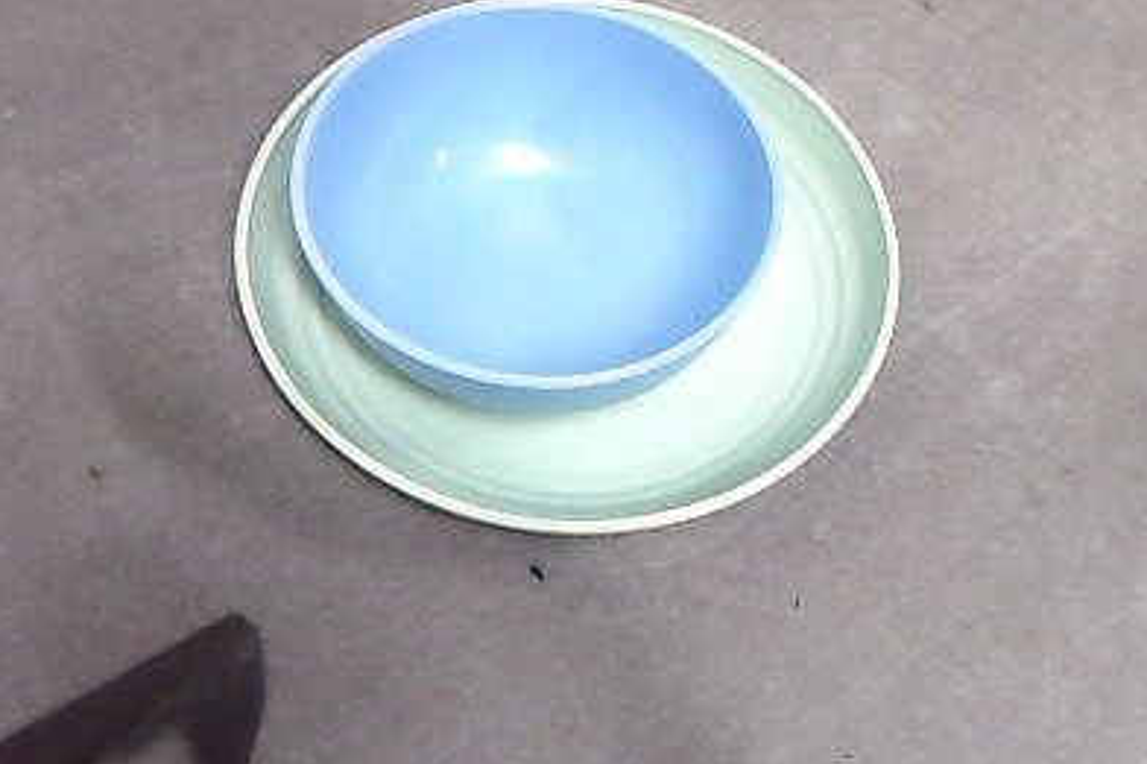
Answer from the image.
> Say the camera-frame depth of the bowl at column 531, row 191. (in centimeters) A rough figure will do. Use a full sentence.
From the lens, the bowl at column 531, row 191 is about 43 centimeters away.
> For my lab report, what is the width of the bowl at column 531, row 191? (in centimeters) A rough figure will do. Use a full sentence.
The span of the bowl at column 531, row 191 from edge to edge is 14 centimeters.
